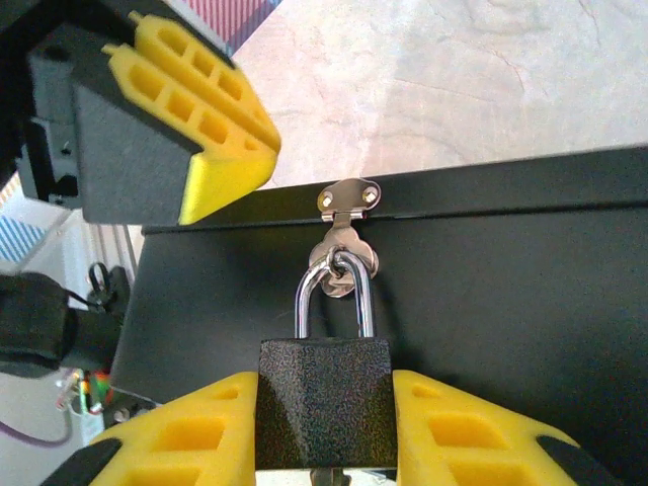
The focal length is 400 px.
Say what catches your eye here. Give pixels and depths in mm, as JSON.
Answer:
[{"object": "shackle", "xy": [365, 302], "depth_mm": 97}, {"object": "hasp", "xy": [349, 198], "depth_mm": 128}, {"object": "padlock", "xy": [324, 424], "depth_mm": 78}, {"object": "black box", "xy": [527, 303], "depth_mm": 90}]

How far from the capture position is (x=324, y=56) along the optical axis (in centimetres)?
43.8

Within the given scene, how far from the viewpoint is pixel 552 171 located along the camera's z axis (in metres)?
0.094

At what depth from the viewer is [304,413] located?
7.9 centimetres

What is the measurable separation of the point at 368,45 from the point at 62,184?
1.159 feet

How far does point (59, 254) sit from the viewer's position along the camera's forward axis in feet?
2.059

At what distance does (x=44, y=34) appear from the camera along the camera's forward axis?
0.111 metres

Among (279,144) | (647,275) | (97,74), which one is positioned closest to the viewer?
(647,275)

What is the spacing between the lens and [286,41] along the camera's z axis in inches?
19.13

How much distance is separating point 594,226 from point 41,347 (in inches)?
16.53

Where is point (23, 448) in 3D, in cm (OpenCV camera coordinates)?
(-37.3, 25.7, 49.8)

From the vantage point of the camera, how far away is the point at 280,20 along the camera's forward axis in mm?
506

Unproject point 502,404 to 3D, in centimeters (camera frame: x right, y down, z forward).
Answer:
(4.0, 3.5, 8.7)

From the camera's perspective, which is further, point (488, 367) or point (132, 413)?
point (132, 413)

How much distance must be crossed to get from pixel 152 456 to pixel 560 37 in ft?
1.212

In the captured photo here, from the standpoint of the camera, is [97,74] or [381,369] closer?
[381,369]

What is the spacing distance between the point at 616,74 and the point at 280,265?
0.281 m

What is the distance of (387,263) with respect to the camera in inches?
4.51
